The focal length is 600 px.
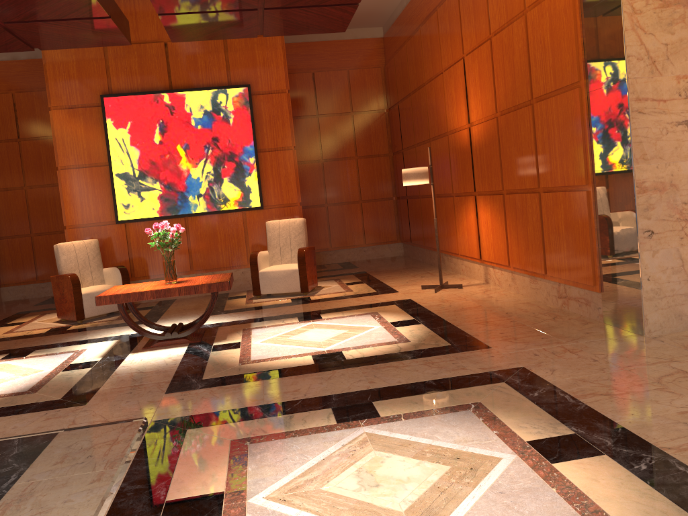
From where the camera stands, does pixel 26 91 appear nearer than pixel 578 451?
No

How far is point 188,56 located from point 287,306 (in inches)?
150

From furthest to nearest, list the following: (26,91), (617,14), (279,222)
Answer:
(26,91)
(279,222)
(617,14)

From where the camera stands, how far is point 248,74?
830 centimetres

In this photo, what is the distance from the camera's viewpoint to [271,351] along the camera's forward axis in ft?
15.8

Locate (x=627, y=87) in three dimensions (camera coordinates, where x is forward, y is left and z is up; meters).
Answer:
(4.08, -1.94, 1.01)

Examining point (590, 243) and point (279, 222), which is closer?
point (590, 243)

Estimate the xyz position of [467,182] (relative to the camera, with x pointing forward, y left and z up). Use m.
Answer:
(7.19, -1.50, 0.63)

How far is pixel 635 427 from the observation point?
2.73 m

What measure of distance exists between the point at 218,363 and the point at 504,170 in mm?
3444

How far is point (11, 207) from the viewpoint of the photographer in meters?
9.97

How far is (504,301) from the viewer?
591 cm

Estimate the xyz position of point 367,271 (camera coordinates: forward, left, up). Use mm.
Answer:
(9225, -359, -582)

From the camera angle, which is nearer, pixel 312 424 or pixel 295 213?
pixel 312 424

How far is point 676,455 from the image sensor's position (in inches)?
95.7

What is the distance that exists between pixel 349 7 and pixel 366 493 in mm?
5551

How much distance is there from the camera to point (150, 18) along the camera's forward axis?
26.6 feet

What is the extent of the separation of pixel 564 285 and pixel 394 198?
5904 millimetres

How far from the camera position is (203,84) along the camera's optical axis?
8.22 metres

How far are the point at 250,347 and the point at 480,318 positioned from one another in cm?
202

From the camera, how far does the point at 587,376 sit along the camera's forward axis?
348 centimetres

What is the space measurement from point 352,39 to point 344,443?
9.02 metres

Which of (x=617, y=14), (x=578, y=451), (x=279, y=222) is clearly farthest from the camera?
(x=279, y=222)
